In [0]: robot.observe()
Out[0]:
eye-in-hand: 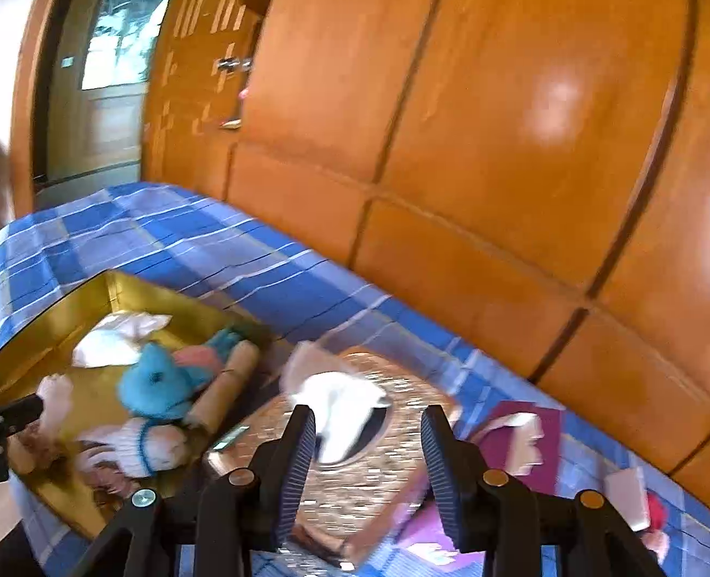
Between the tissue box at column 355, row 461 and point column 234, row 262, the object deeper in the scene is point column 234, row 262.
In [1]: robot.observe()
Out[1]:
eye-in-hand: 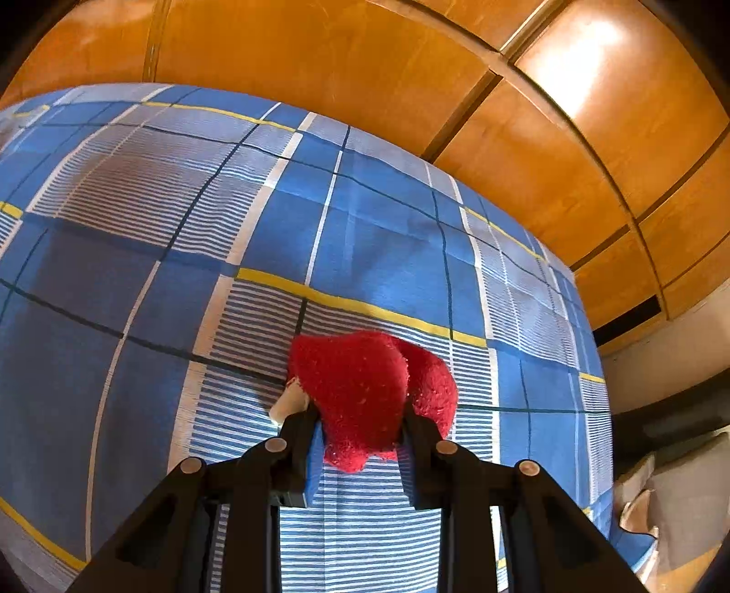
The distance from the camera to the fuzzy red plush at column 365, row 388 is 9.7 centimeters.
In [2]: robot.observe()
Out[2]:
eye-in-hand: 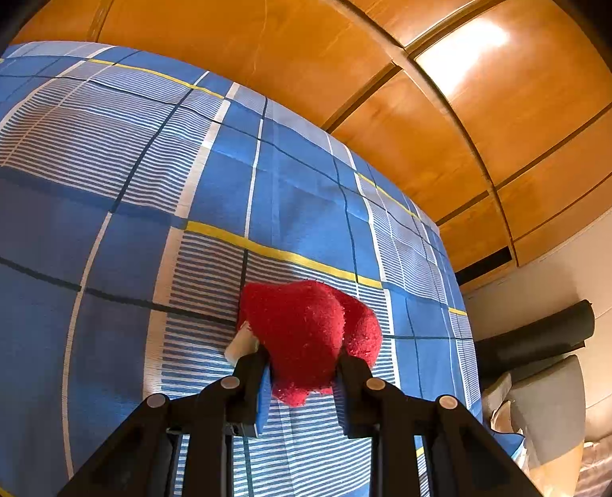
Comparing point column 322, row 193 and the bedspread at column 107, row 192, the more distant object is point column 322, row 193.
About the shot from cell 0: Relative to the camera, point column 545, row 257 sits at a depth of 42.2 centimeters.
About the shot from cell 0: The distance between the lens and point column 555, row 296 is 42.8 centimeters.
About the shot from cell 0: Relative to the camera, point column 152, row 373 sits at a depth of 24.8 centimeters.
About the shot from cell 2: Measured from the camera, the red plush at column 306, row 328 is 9.3 centimeters away.
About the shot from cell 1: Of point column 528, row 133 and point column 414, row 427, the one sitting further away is point column 528, row 133.
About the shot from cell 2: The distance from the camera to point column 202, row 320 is 10.0 centimeters.
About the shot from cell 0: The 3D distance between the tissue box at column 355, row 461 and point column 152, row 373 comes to 19.3 centimeters.
